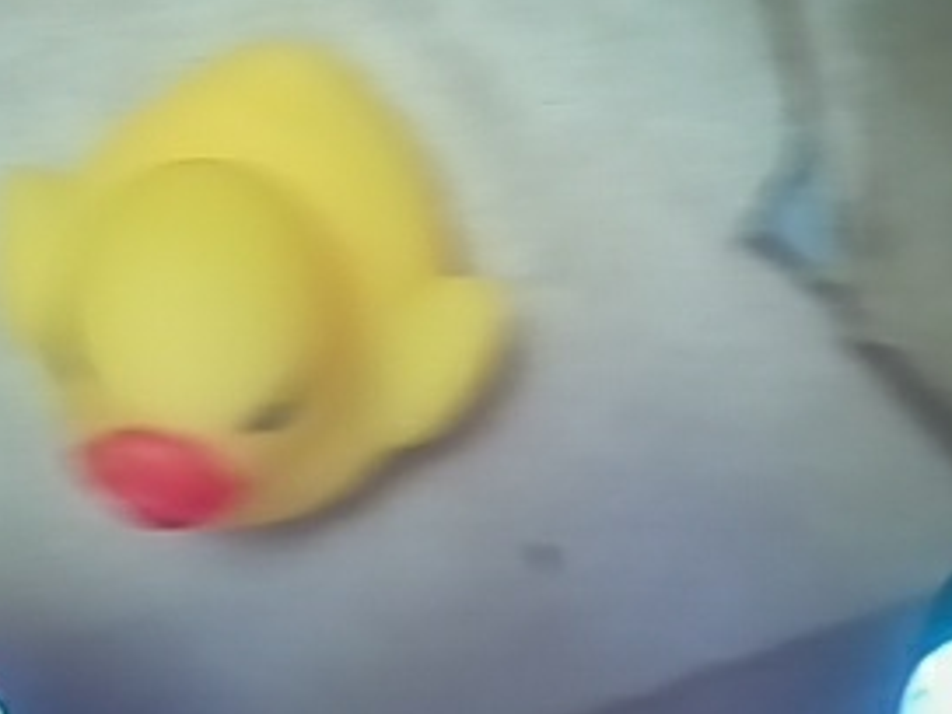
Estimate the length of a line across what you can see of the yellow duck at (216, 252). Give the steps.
True span ~ 3.3 cm
Endpoints: (137, 114), (351, 488)
Apparent span = sqrt((351 - 137)**2 + (488 - 114)**2) = 431 px
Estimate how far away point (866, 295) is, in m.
0.089
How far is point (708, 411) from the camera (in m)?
0.089
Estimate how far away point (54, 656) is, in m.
0.087
